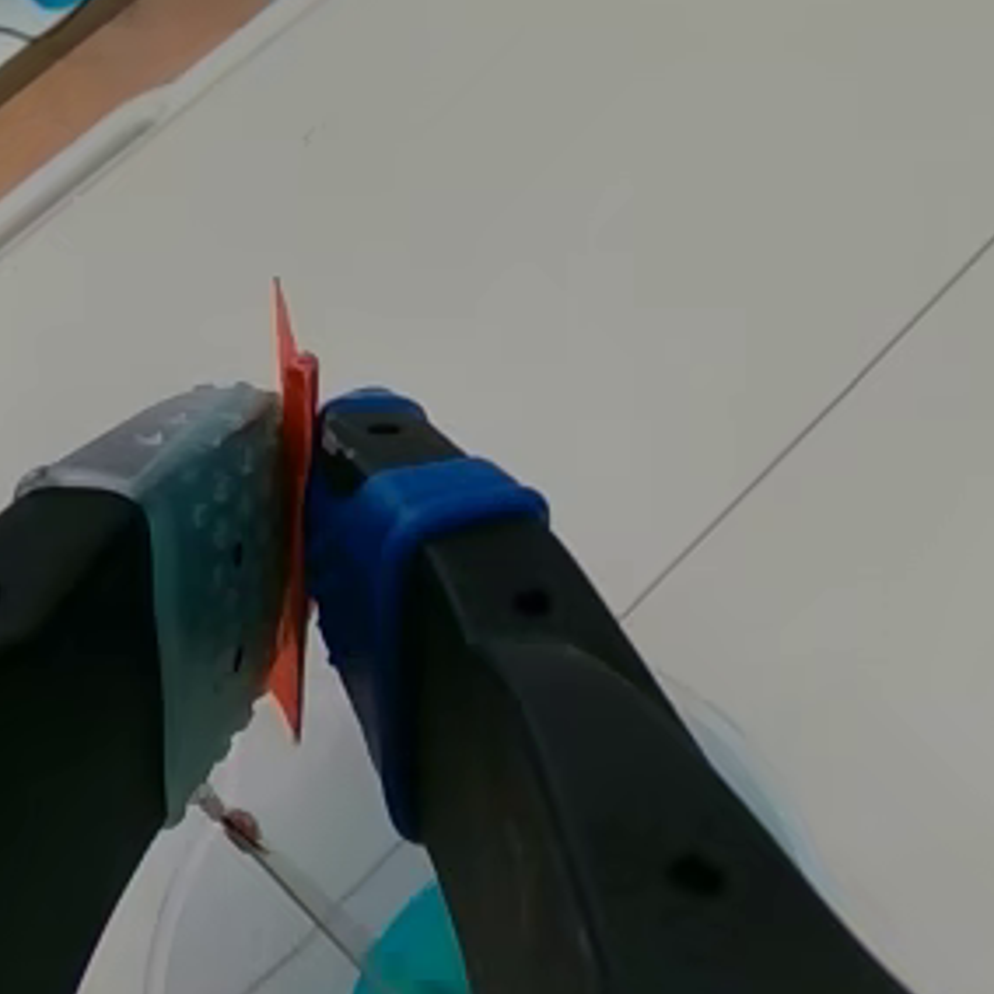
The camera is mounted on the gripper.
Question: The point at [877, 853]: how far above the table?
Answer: It's 0.0 cm up.

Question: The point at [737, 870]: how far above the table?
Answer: Its height is 20.2 cm.

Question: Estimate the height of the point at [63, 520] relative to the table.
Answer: Its height is 19.7 cm.

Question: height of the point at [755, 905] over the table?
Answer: It's 20.3 cm up.

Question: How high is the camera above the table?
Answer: It's 26.8 cm up.

